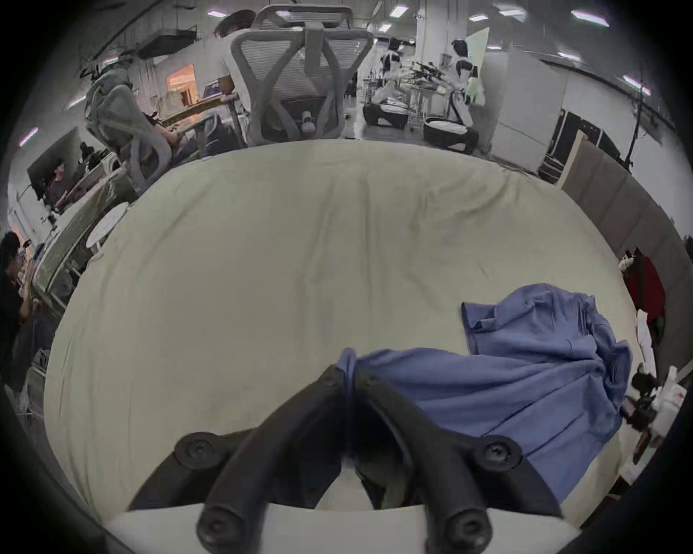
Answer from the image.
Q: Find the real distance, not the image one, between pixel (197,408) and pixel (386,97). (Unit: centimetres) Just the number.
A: 372.9
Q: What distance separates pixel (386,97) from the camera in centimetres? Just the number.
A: 237.0
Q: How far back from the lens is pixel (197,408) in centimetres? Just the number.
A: 15.5
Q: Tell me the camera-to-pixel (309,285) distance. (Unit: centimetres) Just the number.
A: 25.7
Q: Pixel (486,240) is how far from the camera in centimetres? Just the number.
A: 32.3
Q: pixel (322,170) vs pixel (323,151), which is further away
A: pixel (323,151)
